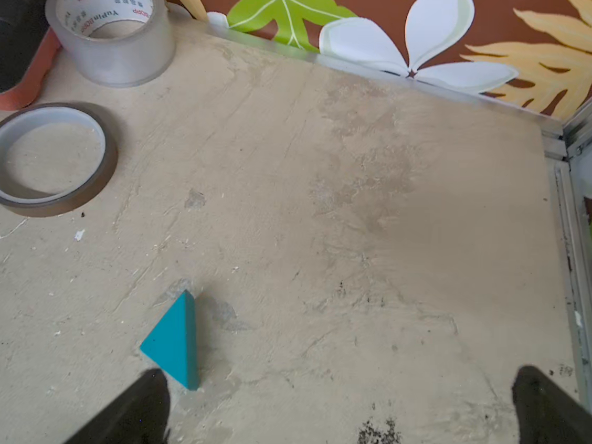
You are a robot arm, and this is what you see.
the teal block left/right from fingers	0.11 meters to the left.
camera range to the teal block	0.23 meters.
